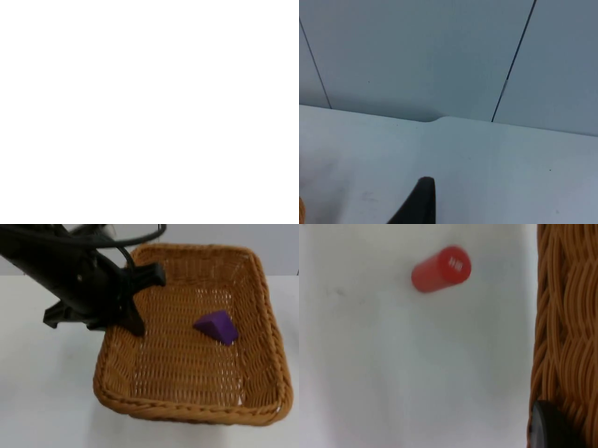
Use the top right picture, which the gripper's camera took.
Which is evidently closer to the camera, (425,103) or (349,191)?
(349,191)

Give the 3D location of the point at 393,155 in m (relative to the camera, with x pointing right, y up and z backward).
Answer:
(-0.118, -0.078, -0.619)

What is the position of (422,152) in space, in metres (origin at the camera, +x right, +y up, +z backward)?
(-0.056, -0.071, -0.632)

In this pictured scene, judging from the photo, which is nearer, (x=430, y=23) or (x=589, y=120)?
(x=430, y=23)

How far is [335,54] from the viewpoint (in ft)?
1.908

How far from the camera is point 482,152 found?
0.646 metres

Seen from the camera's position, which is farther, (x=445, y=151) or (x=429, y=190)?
(x=445, y=151)

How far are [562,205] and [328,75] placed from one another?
567 mm

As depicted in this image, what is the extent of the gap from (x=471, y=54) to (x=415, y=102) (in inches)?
7.90

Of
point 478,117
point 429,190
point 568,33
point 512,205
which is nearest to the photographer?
point 429,190

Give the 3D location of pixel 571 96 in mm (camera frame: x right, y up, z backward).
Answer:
(259, 50, -601)

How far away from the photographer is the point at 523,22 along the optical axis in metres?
0.473

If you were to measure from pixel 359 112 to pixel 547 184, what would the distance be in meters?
0.481

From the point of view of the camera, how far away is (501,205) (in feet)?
1.863

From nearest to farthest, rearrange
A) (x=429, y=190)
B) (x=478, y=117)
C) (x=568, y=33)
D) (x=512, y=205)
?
(x=429, y=190) → (x=568, y=33) → (x=512, y=205) → (x=478, y=117)

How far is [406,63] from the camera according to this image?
57.7cm

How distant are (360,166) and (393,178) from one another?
75 mm

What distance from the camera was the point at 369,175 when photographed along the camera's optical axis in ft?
1.919

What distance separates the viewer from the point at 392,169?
59.9cm

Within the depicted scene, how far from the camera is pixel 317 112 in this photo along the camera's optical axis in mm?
678

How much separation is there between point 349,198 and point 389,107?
0.242 m

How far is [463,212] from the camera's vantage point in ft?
1.811

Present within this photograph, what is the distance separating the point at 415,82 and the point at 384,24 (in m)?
0.149
